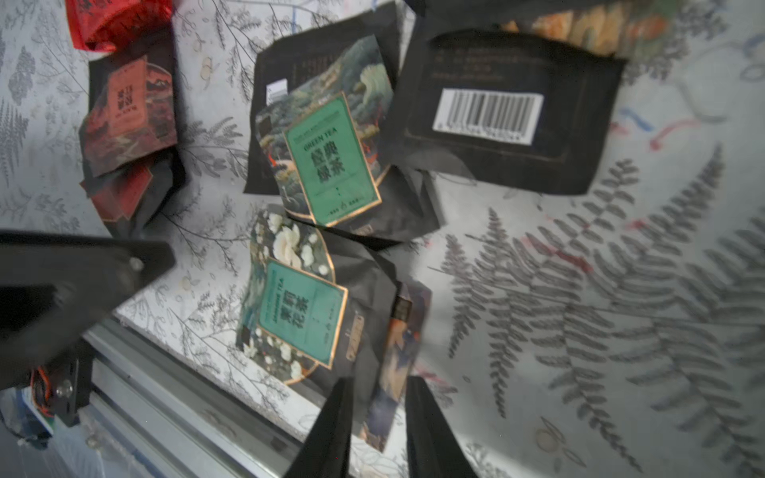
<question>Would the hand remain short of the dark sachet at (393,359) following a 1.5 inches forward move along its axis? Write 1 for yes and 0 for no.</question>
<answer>0</answer>
